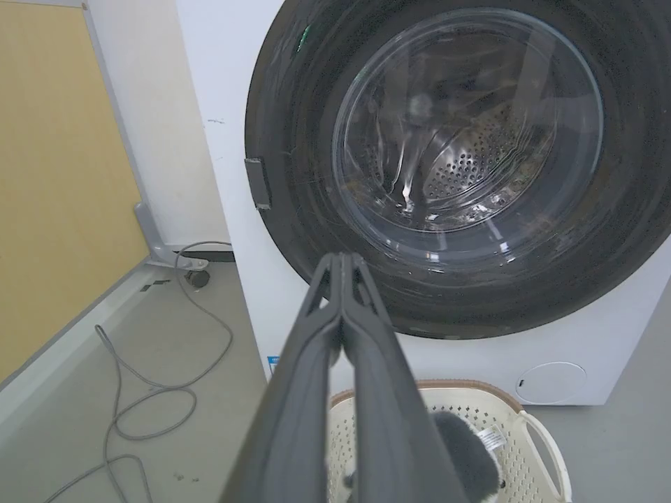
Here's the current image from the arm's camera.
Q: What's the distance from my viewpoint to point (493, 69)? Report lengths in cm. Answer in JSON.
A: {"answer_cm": 36}
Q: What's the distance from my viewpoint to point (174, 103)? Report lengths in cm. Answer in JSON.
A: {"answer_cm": 93}
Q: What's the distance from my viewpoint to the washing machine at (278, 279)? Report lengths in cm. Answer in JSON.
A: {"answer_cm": 51}
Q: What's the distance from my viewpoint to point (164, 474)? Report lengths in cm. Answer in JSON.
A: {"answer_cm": 60}
